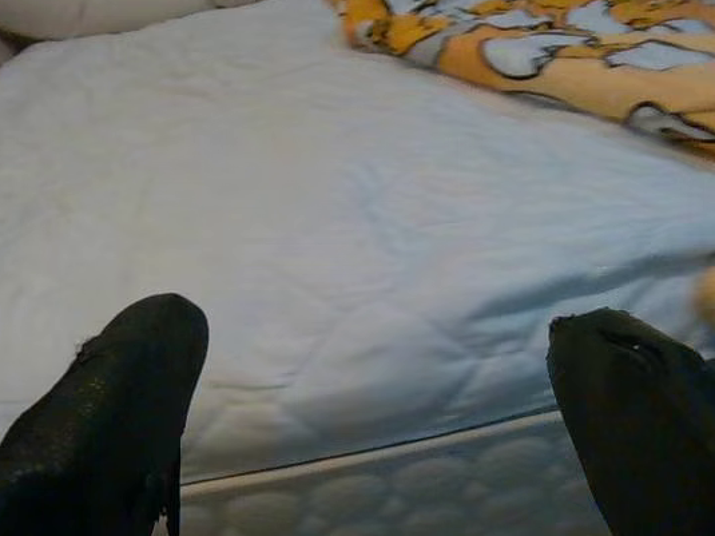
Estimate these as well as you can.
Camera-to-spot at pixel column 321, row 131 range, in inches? About 25.5 inches
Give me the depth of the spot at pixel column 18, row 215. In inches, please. About 22.2 inches
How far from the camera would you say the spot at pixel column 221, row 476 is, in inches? About 15.3 inches
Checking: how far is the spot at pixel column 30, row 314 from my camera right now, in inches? About 17.1 inches
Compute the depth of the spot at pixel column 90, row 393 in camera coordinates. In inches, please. About 2.5 inches
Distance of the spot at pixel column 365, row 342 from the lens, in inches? About 15.3 inches
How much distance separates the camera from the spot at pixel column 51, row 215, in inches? About 22.0 inches
